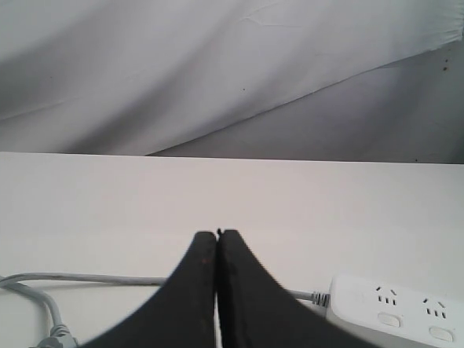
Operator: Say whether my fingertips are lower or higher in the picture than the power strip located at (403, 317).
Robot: higher
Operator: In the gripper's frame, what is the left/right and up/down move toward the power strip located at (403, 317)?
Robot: 16.5 cm to the right, 16.9 cm down
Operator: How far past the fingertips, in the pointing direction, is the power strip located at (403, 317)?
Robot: 17.5 cm
